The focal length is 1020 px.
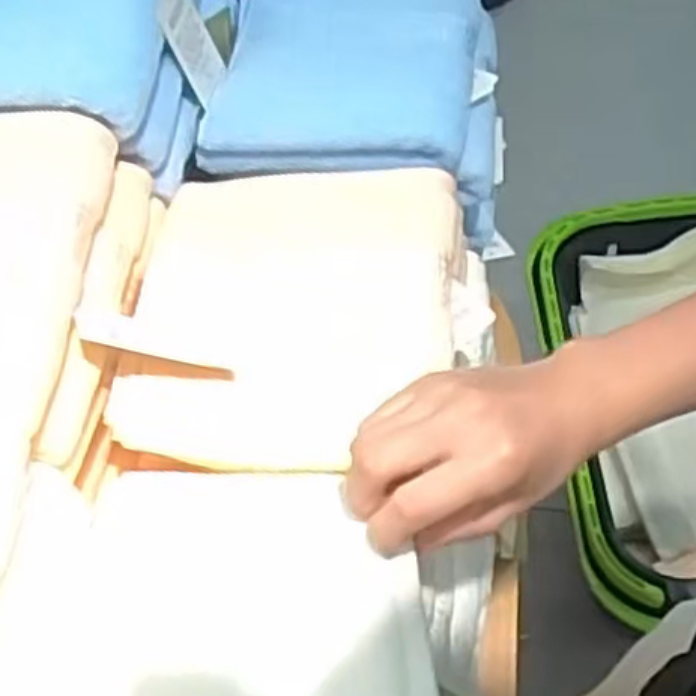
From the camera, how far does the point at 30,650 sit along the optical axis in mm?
497

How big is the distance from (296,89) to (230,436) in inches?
9.20

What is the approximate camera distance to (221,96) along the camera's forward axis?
63.6 cm

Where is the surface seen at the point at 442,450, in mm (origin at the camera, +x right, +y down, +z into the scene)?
(37, 39, 393)

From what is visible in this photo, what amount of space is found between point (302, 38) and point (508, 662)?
18.38 inches

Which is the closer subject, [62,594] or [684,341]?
[684,341]

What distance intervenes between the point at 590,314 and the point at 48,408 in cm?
95.2

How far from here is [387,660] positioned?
0.411 m

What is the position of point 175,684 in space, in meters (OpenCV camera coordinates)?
(-0.070, 0.137, 0.420)

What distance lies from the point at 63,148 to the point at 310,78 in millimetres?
171

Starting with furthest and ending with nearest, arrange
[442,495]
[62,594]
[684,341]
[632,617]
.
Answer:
1. [632,617]
2. [62,594]
3. [684,341]
4. [442,495]

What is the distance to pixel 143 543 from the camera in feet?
1.710

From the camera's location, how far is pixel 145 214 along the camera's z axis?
56.7 cm

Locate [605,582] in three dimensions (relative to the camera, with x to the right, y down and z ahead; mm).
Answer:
(262, 239, 1032)

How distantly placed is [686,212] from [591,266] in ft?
0.432

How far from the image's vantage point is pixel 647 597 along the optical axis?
1000 mm

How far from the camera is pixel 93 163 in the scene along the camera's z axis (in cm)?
53.8

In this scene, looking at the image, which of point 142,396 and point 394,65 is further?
point 394,65

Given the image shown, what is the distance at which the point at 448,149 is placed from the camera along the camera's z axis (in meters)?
0.592

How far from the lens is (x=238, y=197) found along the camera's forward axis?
1.940ft

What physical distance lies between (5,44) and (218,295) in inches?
6.73

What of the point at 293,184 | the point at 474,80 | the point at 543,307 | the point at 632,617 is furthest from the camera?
the point at 543,307

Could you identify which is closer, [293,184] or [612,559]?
[293,184]
